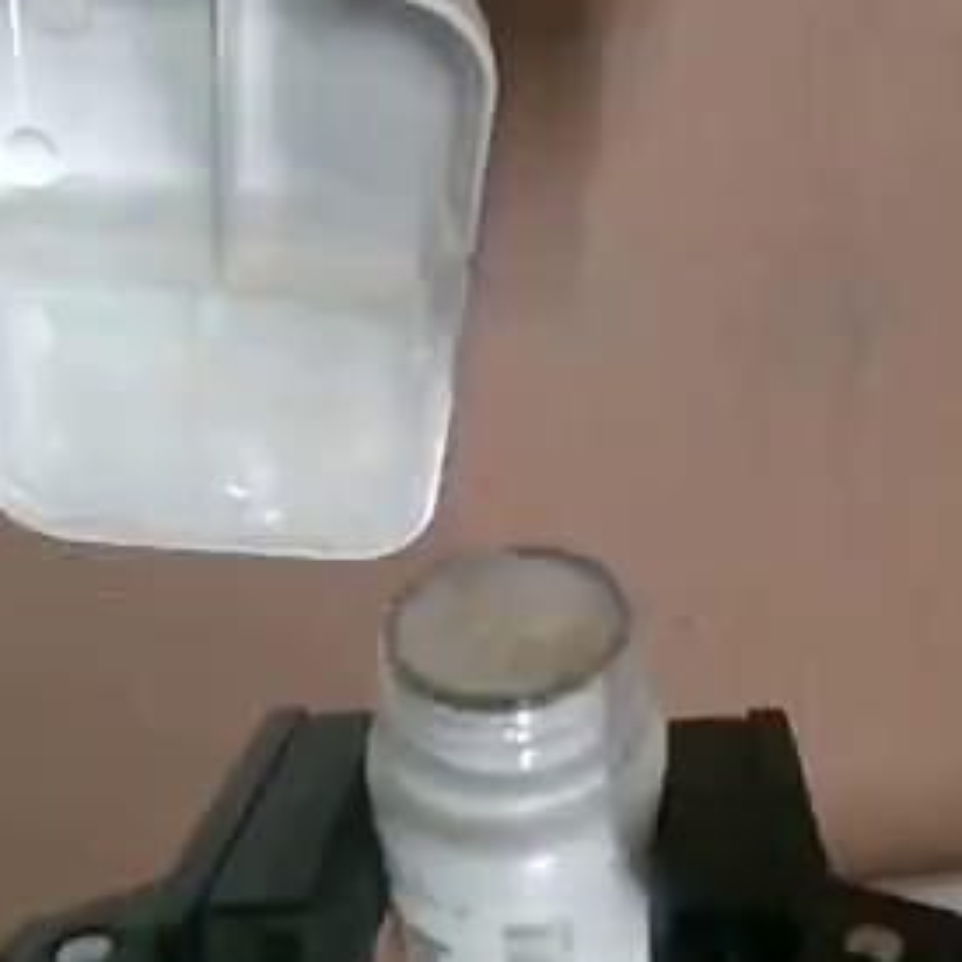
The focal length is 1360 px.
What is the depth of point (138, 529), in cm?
23.4
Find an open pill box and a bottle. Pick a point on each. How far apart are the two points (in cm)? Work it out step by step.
Open pill box: pixel (204, 281), depth ≈ 20.5 cm
Bottle: pixel (501, 729), depth ≈ 11.3 cm
Gap across the image ≈ 6.7 cm
Depth gap = 20.5 − 11.3 = 9.2 cm
Distance = √(gap across the image² + depth gap²) = √(6.7² + 9.2²) = 11.4 cm
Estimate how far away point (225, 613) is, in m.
0.277
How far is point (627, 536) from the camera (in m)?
0.287
